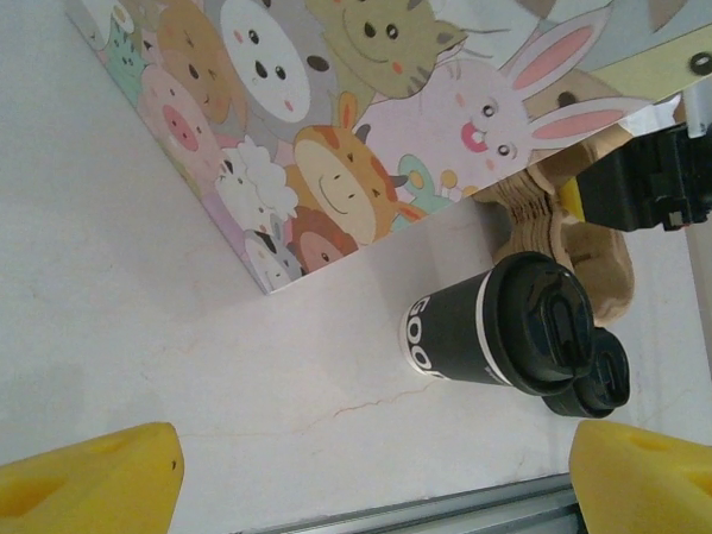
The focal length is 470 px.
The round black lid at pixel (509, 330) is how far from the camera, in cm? 26 cm, roughly.
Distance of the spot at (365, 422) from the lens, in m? About 0.33 m.
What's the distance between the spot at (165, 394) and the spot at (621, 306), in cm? About 37 cm.
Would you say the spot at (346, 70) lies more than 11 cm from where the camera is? yep
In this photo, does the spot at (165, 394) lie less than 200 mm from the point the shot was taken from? nope
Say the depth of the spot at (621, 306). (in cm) Close to 40 cm.
